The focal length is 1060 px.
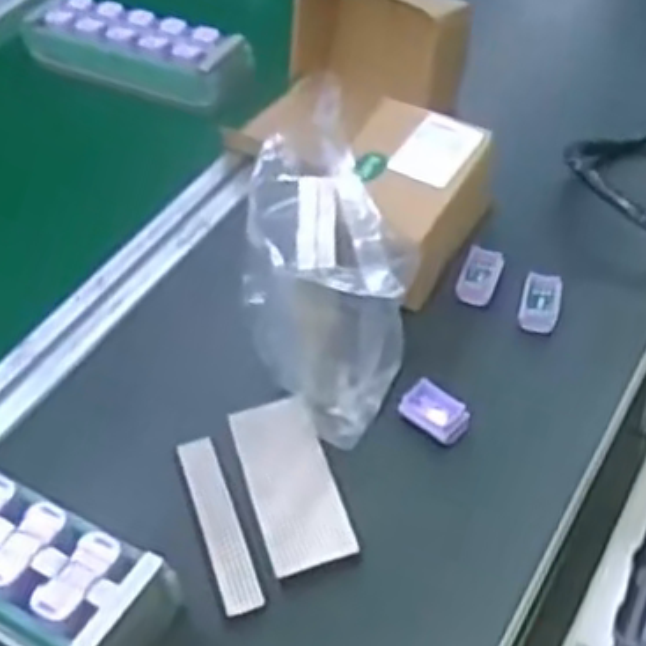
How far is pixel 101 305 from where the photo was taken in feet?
2.239

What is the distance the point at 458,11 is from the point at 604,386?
0.288m

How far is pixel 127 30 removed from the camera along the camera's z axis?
849mm

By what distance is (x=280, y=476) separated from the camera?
0.571 m

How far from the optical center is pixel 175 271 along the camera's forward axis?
704 mm

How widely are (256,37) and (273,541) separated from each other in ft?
2.848

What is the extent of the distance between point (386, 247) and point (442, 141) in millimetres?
175

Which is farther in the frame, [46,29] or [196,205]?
[46,29]

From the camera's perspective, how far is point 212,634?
0.522m

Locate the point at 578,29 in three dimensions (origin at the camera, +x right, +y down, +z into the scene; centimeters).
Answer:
(30.3, -34.8, 122.3)

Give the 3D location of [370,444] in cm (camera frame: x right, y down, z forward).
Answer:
(2.6, 6.5, 58.6)

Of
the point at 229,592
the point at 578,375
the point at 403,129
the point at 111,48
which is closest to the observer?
the point at 229,592

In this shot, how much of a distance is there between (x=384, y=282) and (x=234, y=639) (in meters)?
0.183

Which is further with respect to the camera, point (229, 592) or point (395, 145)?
point (395, 145)

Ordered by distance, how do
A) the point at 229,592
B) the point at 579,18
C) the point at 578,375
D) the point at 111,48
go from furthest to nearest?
1. the point at 579,18
2. the point at 111,48
3. the point at 578,375
4. the point at 229,592

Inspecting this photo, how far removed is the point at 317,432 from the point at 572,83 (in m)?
0.804

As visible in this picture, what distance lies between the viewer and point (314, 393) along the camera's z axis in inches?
23.74

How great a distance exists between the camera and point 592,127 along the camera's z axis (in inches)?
49.76

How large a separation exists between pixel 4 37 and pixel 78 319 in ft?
1.394

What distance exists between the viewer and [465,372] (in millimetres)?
624

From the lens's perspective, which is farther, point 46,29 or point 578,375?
point 46,29

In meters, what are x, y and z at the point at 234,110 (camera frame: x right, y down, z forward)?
(-0.072, -0.173, 0.859)

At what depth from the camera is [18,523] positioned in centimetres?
52.0
